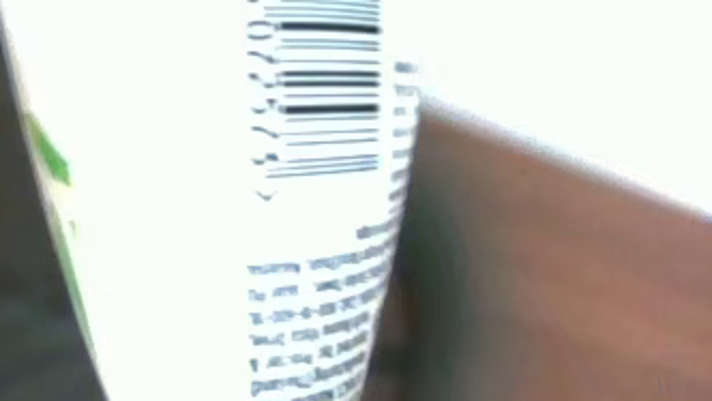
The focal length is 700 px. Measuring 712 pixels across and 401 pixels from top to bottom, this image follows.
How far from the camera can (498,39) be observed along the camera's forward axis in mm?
540

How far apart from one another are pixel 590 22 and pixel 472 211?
6.07 inches

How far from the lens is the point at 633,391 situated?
53.4cm

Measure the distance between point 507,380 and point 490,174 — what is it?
0.532ft

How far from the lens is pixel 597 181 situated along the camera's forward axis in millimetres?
603

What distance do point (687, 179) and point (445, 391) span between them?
0.926 feet

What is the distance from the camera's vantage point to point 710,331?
576 mm

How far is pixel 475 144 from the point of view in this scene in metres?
0.582

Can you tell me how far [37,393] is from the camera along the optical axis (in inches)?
14.82

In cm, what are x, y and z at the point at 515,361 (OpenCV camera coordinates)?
(11.2, 11.5, 51.4)

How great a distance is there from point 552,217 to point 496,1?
6.87 inches

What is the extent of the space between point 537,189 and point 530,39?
120mm

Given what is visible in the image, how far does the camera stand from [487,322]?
520 millimetres

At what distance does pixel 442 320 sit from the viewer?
51.0 cm

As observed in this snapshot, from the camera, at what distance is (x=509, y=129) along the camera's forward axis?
599 mm

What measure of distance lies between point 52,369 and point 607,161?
1.526ft

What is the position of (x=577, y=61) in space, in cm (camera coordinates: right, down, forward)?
(15.7, -10.0, 53.7)

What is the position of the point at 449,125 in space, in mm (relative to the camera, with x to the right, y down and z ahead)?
(72, -60, 582)
